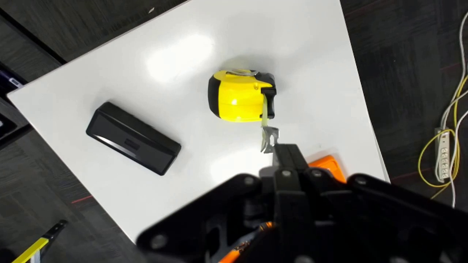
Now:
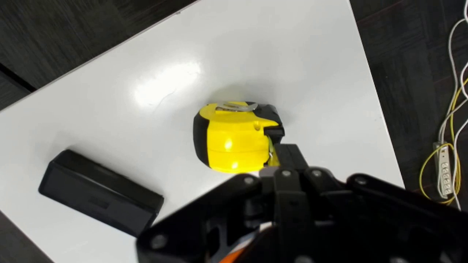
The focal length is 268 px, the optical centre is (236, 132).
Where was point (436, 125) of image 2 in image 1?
[439, 111]
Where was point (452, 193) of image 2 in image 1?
[448, 178]
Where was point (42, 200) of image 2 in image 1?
[88, 140]
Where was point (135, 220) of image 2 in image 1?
[159, 160]
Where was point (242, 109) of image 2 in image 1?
[246, 74]
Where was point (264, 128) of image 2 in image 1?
[261, 88]
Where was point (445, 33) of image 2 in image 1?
[457, 19]
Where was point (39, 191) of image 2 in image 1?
[86, 132]
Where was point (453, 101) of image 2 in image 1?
[459, 88]
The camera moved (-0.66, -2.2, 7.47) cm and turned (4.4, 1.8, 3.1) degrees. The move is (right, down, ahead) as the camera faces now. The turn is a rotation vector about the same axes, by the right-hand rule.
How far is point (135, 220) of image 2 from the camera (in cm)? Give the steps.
Same point in image 1: (159, 160)
Lens distortion: small
Without the rotation = (159, 160) rotated by (-4.4, -1.8, -3.1) degrees = (151, 186)
Parallax in y = 186 - 220 = -34 px
Pixels from centre = 186 - 132 = 54 px
Depth = (focal length * move down - pixels from centre * move ahead) / parallax = (268 * (-2.2) - 54 * 7.47) / (-34) = (-589.6 - 403.38) / (-34) = -992.98 / (-34) = 29.2 cm
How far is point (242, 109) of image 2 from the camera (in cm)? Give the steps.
Same point in image 1: (246, 74)
Lens distortion: small
Without the rotation = (246, 74) rotated by (-4.4, -1.8, -3.1) degrees = (235, 95)
Parallax in y = 95 - 109 = -14 px
Pixels from centre = 95 - 132 = -37 px
Depth = (focal length * move down - pixels from centre * move ahead) / parallax = (268 * (-2.2) - (-37) * 7.47) / (-14) = (-589.6 - (-276.39)) / (-14) = -313.21 / (-14) = 22.4 cm
